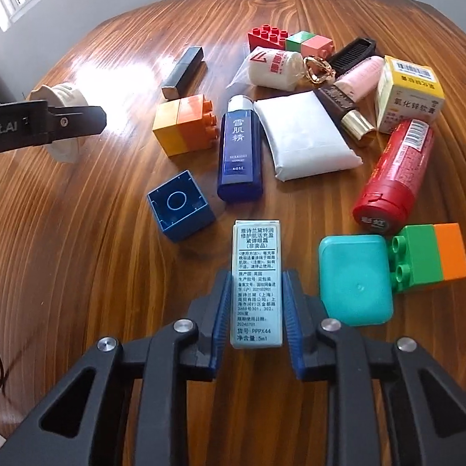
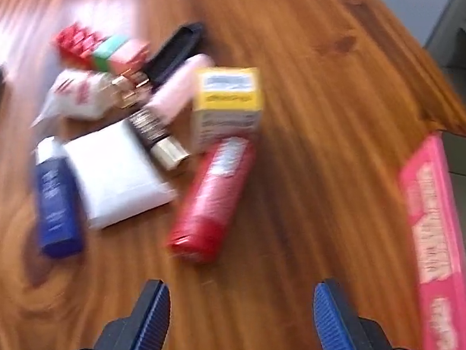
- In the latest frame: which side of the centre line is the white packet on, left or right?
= left
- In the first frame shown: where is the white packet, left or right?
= right
